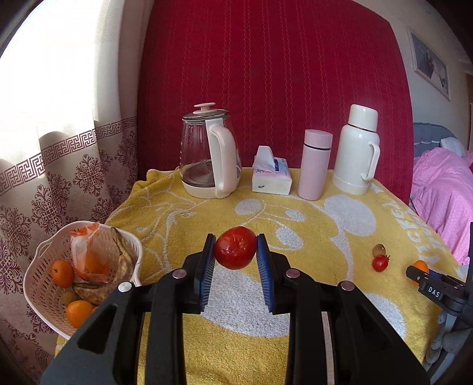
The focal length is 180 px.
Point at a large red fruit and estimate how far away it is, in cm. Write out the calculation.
Location: (235, 247)
Endpoints: (225, 267), (245, 227)
Apparent size = sqrt((245 - 225)^2 + (267 - 227)^2) = 45 px
Real size ≈ 2.9 cm
Distance = focal length * real size / apparent size = 180 * 2.9 / 45 = 11.6 cm
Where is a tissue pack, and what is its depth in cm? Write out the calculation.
Location: (271, 175)
Endpoints: (252, 168), (289, 172)
Apparent size = sqrt((289 - 252)^2 + (172 - 168)^2) = 37 px
Real size ≈ 9.1 cm
Distance = focal length * real size / apparent size = 180 * 9.1 / 37 = 44.3 cm
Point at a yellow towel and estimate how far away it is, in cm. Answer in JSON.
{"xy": [325, 225], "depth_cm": 31.9}
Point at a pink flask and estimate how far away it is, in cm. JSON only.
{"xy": [314, 164], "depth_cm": 37.1}
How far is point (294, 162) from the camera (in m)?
0.85
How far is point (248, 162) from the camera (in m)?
0.87
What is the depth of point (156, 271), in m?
0.23
